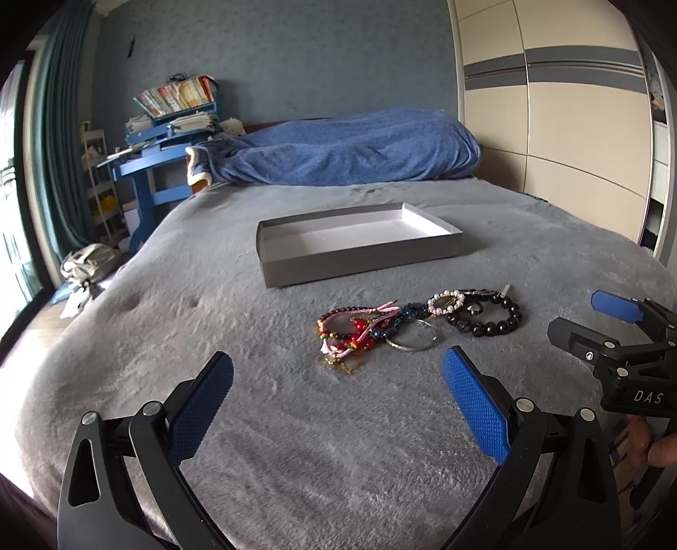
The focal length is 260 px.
Prompt: how far is it the spot at pixel [236, 91] to the spot at pixel [281, 483]
In centimetres, please. Leave out the unit.
Response: 207.9

Prompt: Not the pixel distance, the real one: how far is the spot at pixel [282, 276] from the spot at pixel [374, 149]? In centimetres, please. Leave out the unit.
Response: 100.8

Prompt: How much distance separates the camera from the spot at pixel [374, 149]? In centimetres, please. Leave out the unit.
Response: 108.5

